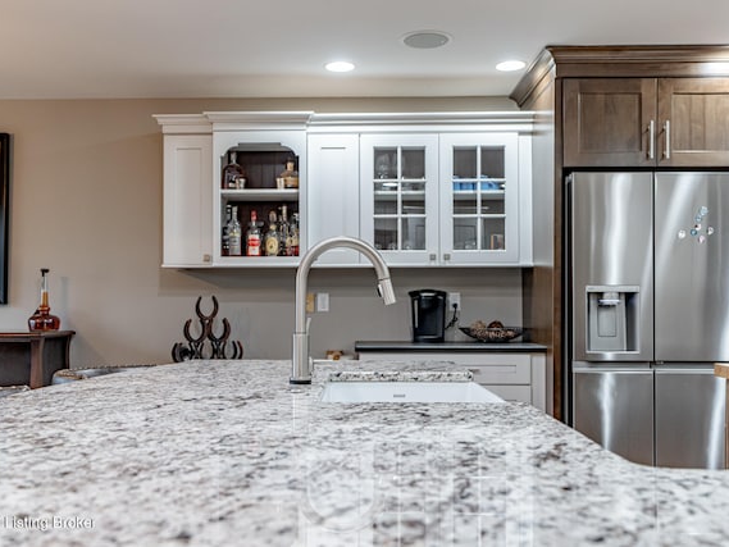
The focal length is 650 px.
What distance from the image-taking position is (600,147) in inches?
133

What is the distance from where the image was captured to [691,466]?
3183 millimetres

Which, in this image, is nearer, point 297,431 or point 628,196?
point 297,431

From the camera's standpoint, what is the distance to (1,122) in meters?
4.24

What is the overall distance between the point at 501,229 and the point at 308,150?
4.13 feet

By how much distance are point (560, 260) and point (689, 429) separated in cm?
106

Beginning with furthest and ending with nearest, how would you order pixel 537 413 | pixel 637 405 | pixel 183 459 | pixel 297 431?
pixel 637 405
pixel 537 413
pixel 297 431
pixel 183 459

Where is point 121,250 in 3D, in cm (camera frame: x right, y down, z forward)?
(-160, -15, 425)

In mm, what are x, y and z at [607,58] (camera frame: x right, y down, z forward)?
(1267, -1120, 3365)

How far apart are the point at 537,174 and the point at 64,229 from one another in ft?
9.96

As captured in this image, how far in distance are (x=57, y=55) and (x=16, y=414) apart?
285 cm

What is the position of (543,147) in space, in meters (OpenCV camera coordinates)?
(1.00, -0.70, 3.62)

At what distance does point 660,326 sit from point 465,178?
137 centimetres

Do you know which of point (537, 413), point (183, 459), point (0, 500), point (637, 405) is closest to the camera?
point (0, 500)

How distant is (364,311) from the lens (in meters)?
4.20

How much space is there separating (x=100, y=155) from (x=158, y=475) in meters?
3.95

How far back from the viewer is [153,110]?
13.9ft

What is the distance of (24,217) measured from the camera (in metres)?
4.25

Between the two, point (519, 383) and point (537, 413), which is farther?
point (519, 383)

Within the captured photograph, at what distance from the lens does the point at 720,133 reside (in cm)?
340

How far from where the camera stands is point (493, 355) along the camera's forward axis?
3637mm

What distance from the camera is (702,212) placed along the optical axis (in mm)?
3261

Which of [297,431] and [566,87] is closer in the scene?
[297,431]
